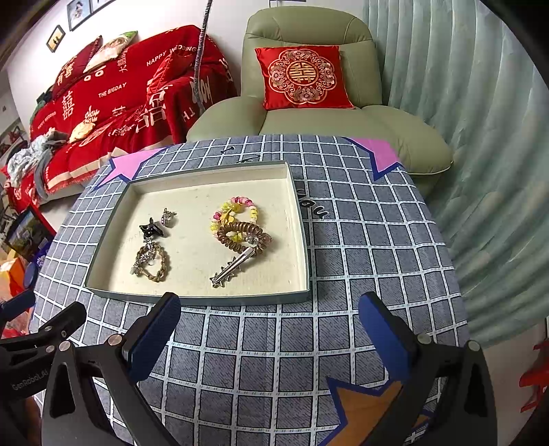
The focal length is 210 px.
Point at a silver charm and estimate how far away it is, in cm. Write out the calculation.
Pixel: (227, 273)
Opposite edges: (212, 285), (253, 248)
Span in pixels = sqrt((253 - 212)^2 + (285 - 248)^2) = 55 px
Actual span ≈ 6.4 cm
Distance from the camera = focal length * actual span / span in pixels = 210 * 6.4 / 55 = 24.4 cm
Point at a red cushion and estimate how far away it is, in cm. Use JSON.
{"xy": [300, 76], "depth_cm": 72.8}
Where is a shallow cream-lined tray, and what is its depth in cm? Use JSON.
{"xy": [275, 276], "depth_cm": 23.9}
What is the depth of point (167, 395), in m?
0.157
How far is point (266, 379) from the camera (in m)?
0.173
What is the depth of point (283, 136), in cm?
42.8
